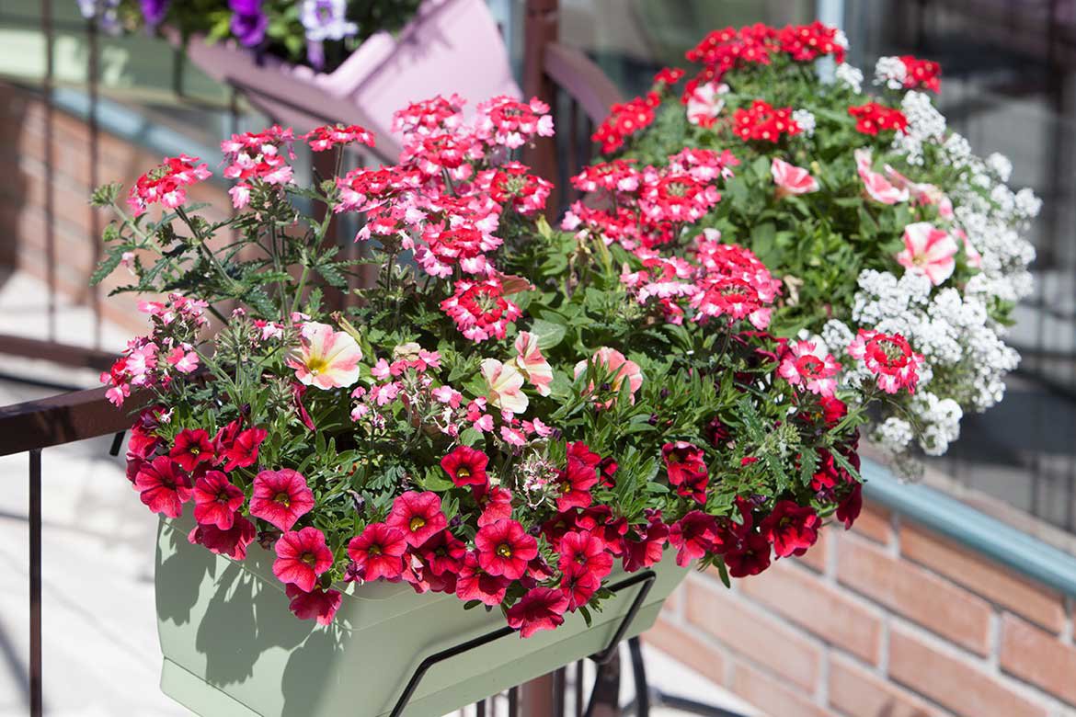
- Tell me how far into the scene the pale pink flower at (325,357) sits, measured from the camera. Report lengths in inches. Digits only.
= 58
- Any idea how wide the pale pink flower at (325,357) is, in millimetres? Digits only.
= 45
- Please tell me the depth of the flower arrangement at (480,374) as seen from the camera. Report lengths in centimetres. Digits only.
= 152
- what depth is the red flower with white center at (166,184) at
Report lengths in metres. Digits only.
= 1.54
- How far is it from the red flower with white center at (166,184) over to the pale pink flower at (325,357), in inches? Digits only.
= 7
